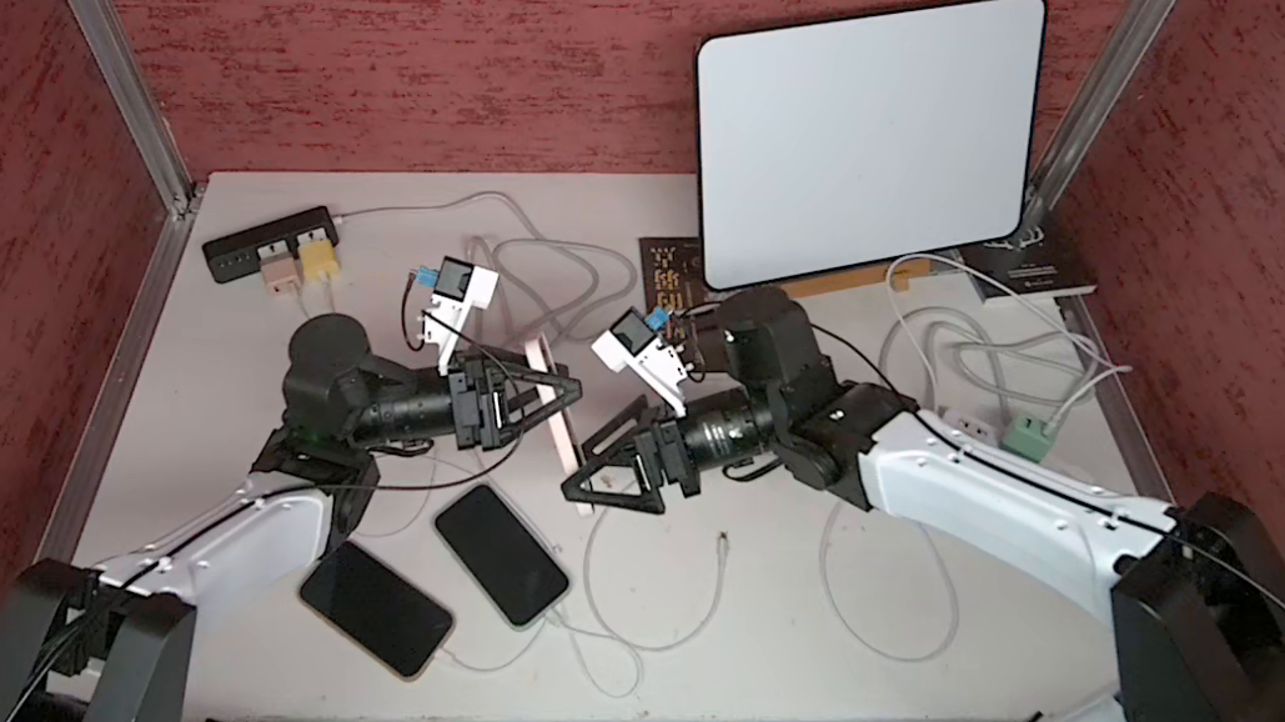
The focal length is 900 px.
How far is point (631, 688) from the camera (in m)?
0.832
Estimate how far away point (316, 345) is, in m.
0.653
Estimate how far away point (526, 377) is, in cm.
69.4
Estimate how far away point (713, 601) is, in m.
0.884
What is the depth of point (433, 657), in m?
0.839
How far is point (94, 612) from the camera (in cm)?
47.4
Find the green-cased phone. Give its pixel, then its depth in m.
(503, 553), 0.899 m
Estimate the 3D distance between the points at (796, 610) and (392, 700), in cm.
39.0
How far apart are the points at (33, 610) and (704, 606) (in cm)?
60.7
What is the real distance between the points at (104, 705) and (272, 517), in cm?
16.5
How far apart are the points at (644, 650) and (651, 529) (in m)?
0.122
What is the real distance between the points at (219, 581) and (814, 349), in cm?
42.9
